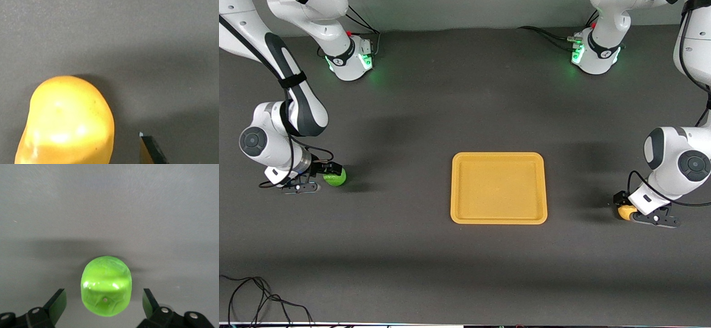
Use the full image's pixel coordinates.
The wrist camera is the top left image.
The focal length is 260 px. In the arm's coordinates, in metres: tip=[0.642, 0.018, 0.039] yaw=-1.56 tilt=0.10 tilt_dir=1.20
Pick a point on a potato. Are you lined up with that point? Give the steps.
Potato: pixel (65, 151)
Spot straight below the gripper: (63, 154)
Offset right in the image ≈ 0.004 m
Offset up in the image ≈ 0.009 m
Image right, in the arm's axes = (cos(yaw), sin(yaw)) = (cos(-1.56), sin(-1.56)) = (0.011, -1.000)
Image up, in the arm's axes = (-sin(yaw), cos(yaw)) = (1.000, 0.011)
Move = offset right × image right + offset up × image up = 0.004 × (0.011, -1.000) + 0.009 × (1.000, 0.011) = (0.009, -0.004) m
Target = tip + move = (0.642, 0.018) + (0.009, -0.004) = (0.651, 0.014) m
Length of the move = √(0.009² + (-0.004)²) = 0.010 m
Lined up (within 0.02 m)? 0.010 < 0.02, so yes
